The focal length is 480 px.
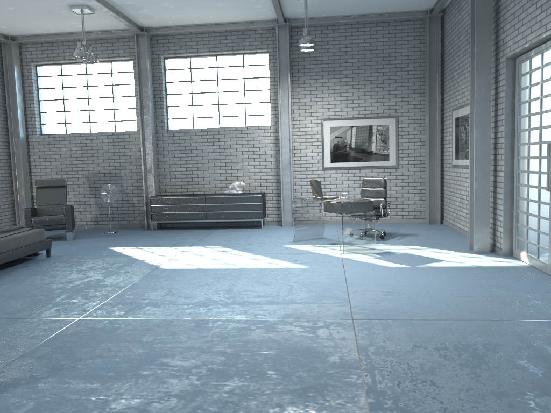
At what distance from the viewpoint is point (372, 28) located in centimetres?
919

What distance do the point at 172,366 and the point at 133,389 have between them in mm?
347

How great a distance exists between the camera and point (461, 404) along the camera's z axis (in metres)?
2.51

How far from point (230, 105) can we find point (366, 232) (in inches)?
178

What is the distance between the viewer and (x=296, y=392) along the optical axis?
2.70 metres

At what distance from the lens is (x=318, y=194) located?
7.20 meters

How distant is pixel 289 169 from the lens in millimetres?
9405

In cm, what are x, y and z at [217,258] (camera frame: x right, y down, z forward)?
(-80, 71, 656)

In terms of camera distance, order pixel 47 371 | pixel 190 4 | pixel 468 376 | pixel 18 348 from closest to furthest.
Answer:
pixel 468 376
pixel 47 371
pixel 18 348
pixel 190 4

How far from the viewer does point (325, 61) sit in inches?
368

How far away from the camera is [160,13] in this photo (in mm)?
8553

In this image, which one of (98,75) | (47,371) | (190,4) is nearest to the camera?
(47,371)

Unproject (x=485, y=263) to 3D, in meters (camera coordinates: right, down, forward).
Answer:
(2.52, 0.69, 5.73)

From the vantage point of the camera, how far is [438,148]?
356 inches

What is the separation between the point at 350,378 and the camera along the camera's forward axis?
2.85 metres

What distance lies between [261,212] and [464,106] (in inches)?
159

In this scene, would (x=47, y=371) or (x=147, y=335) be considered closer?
(x=47, y=371)

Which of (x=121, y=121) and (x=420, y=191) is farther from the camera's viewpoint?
(x=121, y=121)

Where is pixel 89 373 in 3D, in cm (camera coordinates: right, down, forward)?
(-118, 106, 304)

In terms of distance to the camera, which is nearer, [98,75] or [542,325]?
[542,325]

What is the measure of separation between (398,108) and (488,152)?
10.9ft

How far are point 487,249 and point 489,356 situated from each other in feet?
11.7

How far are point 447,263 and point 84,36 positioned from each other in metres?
6.87
